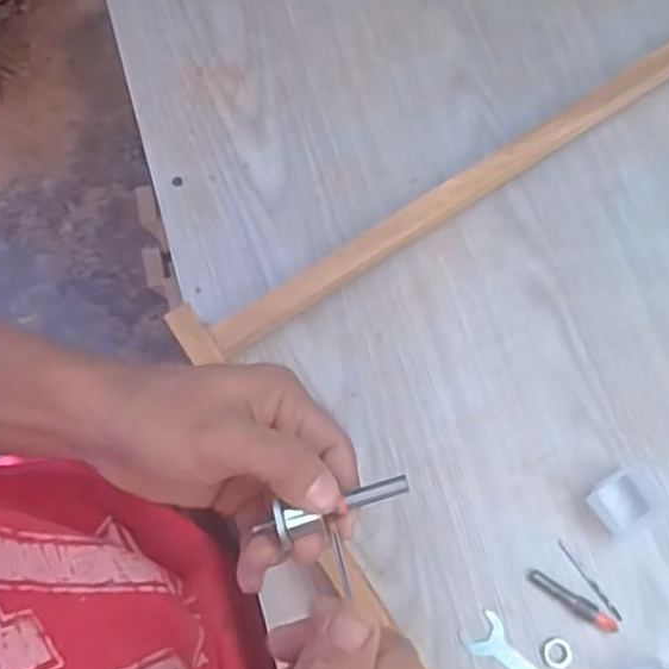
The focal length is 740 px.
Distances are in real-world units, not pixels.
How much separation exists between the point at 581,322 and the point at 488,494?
0.137 meters

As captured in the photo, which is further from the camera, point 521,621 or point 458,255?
point 458,255

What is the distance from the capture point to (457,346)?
50.3cm

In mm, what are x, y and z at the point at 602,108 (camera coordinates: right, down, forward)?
(192, -161, 518)

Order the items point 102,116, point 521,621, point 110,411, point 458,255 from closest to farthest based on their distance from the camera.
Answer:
point 110,411 → point 521,621 → point 458,255 → point 102,116

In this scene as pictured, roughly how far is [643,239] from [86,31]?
4.433 ft

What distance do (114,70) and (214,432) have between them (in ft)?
4.494

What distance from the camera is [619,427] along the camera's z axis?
1.597ft

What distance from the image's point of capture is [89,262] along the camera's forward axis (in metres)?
1.443

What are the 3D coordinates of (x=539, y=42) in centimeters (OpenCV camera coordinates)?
(15.6, -22.2, 55.3)

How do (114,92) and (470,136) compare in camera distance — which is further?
(114,92)

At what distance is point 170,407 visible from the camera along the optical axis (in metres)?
0.317

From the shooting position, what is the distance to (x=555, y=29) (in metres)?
0.554

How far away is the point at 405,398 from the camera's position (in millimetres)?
494

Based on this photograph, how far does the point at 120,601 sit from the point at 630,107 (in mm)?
471

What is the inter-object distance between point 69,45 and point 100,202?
0.351 metres

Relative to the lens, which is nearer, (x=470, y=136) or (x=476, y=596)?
(x=476, y=596)

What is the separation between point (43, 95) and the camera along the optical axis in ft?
4.877

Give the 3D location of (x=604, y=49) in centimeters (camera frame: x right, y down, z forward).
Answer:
(21.0, -22.2, 56.3)

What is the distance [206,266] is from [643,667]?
0.384 meters

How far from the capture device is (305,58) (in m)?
0.556

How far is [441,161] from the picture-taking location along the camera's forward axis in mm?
535

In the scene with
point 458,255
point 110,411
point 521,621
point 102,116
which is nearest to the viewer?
point 110,411
